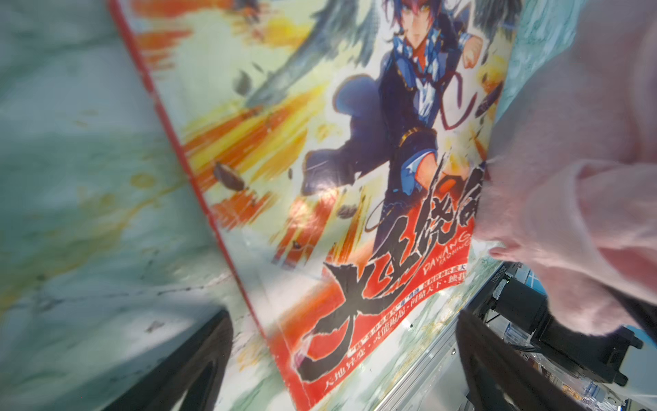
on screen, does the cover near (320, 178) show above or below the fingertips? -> above
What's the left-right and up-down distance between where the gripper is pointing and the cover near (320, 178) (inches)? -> 0.3 left and 2.1 up
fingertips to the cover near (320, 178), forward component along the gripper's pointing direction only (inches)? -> 0.6
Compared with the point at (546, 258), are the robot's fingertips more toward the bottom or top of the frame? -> bottom
